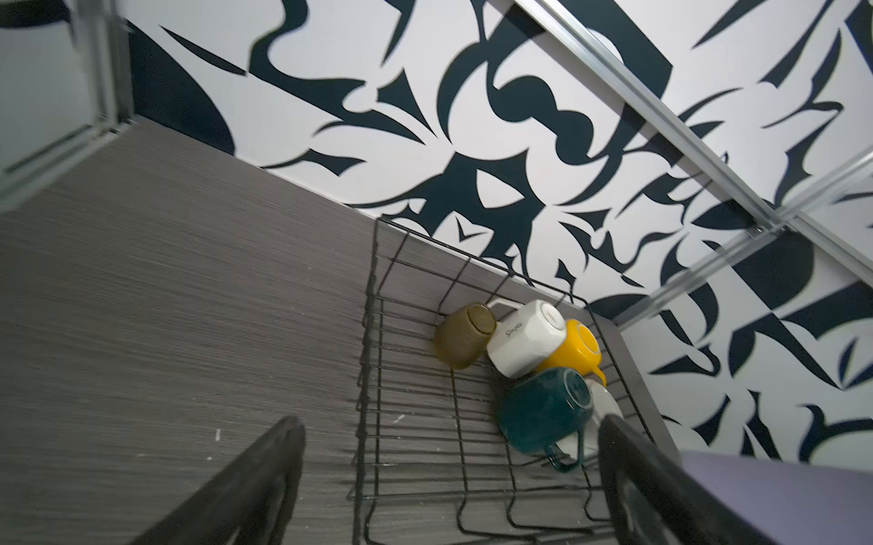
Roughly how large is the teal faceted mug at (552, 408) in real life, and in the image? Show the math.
Actual size ≈ 12.4 cm
Edges: (530, 454), (572, 369)
Size in pixels = sqrt((572 - 530)^2 + (454 - 369)^2) = 95 px
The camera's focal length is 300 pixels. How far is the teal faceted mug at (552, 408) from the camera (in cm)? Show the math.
Depth = focal length * actual size / size in pixels = 300 * 12.4 / 95 = 39.2 cm
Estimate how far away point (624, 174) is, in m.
0.616
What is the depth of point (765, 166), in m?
0.621
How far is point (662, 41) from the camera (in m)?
0.462
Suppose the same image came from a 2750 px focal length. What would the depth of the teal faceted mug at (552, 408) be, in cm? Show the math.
Depth = focal length * actual size / size in pixels = 2750 * 12.4 / 95 = 358.9 cm
